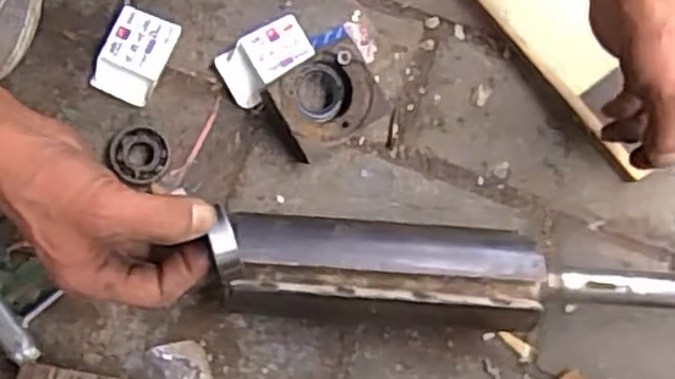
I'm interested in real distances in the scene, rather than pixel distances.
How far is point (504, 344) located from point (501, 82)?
20.9cm

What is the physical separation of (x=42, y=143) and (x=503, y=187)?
0.39m

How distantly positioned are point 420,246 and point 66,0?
345mm

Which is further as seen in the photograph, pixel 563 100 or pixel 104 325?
pixel 563 100

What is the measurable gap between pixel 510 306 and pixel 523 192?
0.405 ft

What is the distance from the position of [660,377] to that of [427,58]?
0.958 feet

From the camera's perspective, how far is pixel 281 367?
579 mm

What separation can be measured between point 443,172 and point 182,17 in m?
0.25

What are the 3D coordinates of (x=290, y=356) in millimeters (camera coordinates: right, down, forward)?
(-38, 122, 582)

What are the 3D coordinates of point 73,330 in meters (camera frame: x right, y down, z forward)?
(-0.194, 0.105, 0.547)

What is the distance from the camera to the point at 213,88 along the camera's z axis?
613 mm

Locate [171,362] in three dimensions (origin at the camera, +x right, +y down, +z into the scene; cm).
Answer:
(-12.0, 12.4, 55.0)

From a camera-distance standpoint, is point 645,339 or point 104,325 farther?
point 645,339

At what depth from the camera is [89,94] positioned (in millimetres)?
590

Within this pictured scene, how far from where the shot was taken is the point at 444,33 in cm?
67.1

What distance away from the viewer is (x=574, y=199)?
0.66 m

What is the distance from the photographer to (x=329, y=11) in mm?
651

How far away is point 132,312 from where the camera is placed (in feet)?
1.85

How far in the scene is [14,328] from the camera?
523 millimetres

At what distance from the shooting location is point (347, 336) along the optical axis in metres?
0.60

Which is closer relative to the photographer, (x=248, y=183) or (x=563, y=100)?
(x=248, y=183)
